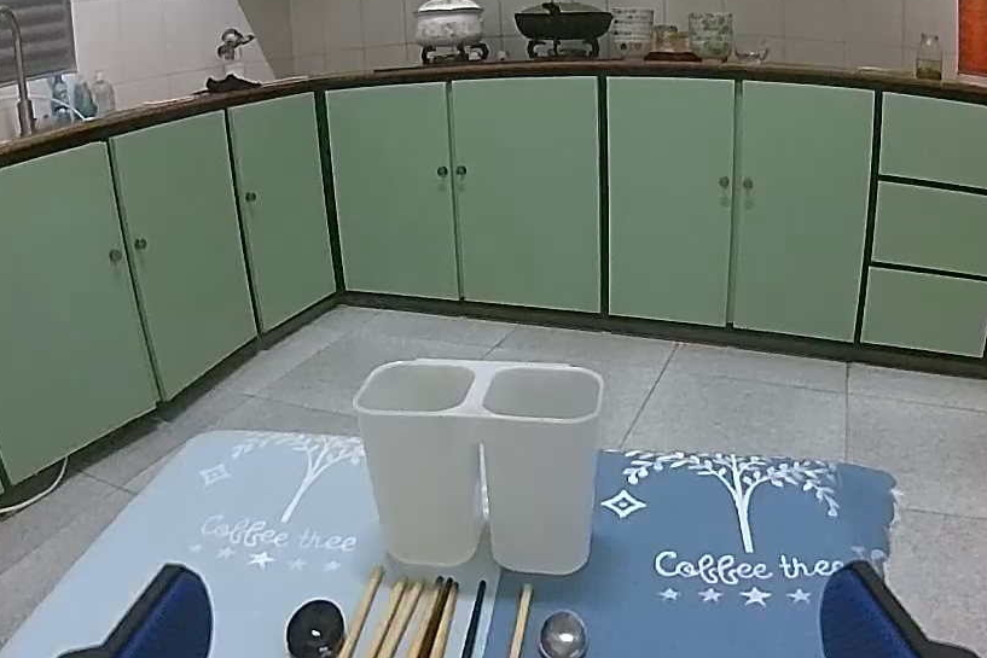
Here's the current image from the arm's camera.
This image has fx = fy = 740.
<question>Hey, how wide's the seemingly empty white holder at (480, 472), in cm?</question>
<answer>14.6 cm</answer>
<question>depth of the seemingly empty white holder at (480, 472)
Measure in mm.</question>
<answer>474 mm</answer>
